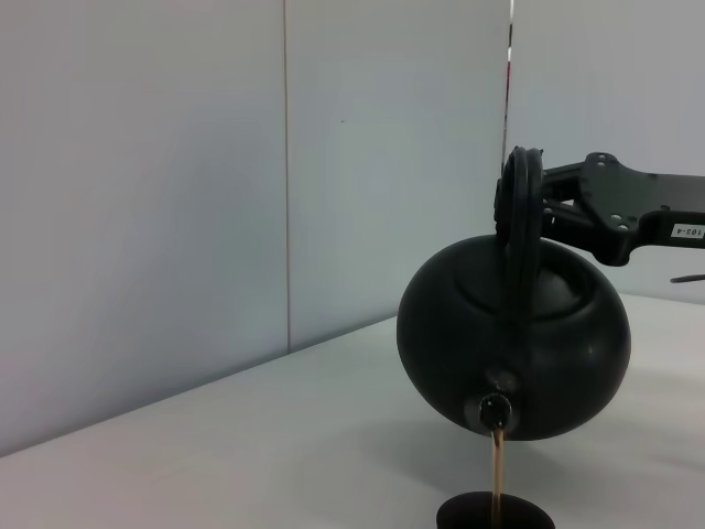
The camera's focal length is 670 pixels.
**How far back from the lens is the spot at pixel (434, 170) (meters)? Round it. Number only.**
0.79

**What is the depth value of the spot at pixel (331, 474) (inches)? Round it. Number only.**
16

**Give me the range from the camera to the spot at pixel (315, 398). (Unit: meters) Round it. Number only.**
0.52

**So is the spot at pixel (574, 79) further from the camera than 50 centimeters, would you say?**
yes

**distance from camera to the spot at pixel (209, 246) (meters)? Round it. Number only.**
0.55

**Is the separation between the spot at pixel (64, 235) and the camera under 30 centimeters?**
no

